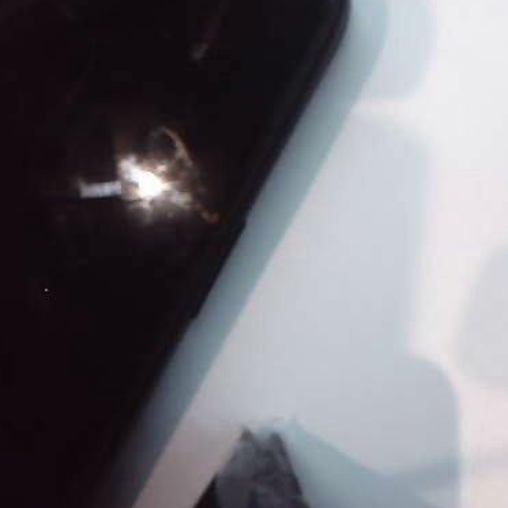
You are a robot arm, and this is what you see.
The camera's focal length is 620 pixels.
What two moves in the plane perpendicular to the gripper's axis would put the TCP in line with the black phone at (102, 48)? 2.9 centimetres to the left / 4.7 centimetres up
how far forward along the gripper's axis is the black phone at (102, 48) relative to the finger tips about 4.4 centimetres
